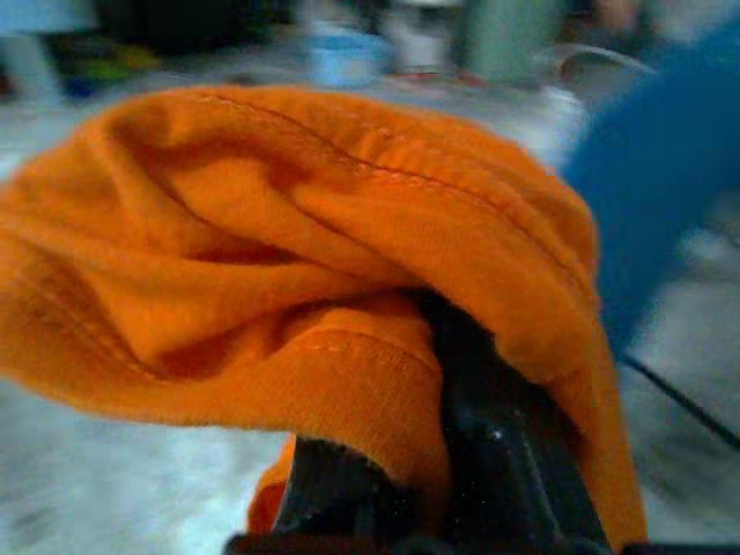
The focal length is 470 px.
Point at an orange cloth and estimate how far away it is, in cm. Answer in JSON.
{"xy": [209, 253], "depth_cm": 7.1}
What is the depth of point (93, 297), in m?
0.072
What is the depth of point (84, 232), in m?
0.073
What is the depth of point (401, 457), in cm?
5.6
